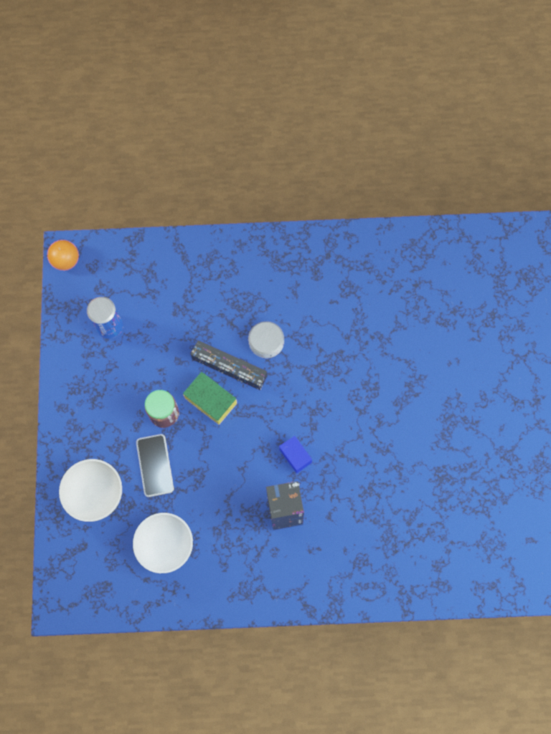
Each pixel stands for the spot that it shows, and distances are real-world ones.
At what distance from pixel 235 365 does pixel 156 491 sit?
1.142 ft

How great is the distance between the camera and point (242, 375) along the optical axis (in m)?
2.333

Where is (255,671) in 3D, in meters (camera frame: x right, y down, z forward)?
(-0.059, 0.907, 2.921)

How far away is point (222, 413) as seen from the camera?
2313 millimetres

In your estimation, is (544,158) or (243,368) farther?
(544,158)

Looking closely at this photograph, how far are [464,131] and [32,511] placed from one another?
6.364 feet

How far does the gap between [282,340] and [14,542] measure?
1.225m

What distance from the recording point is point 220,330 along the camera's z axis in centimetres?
241.5

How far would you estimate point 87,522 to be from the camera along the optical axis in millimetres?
2284

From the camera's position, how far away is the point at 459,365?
238.0cm

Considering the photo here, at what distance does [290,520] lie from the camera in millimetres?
2160

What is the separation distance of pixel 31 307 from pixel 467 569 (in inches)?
68.64

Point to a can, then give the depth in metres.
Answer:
(105, 317), 2.299 metres

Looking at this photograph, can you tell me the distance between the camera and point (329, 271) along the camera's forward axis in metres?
2.456

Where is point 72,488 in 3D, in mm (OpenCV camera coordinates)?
(-474, 283, 2290)

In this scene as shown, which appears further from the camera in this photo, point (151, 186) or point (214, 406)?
point (151, 186)

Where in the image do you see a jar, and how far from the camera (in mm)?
(161, 408), 2259 mm

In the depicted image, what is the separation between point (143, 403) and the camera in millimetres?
2364

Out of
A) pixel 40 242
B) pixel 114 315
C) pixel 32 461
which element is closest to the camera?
pixel 114 315
